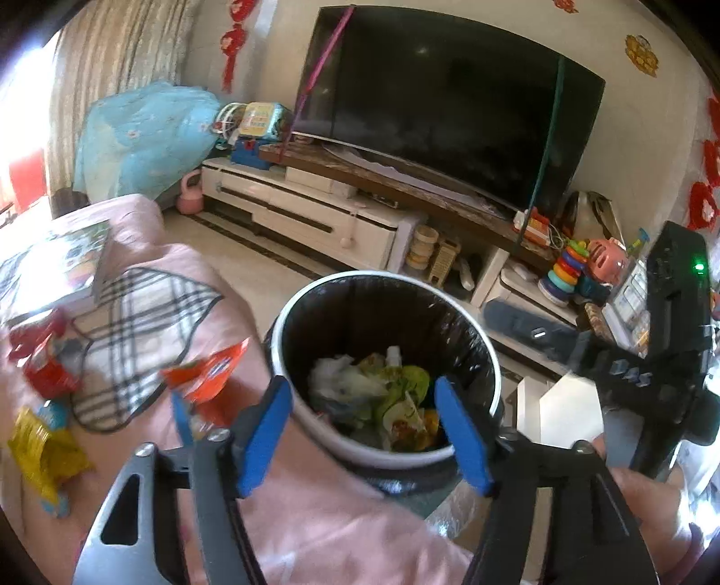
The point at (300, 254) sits 122.2 cm from the camera.
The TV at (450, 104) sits 80.0 cm from the camera.
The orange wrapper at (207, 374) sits 15.1 cm from the camera.
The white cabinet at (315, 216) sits 105.9 cm from the camera.
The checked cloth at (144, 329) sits 19.9 cm from the camera.
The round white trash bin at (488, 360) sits 24.4 cm from the camera.
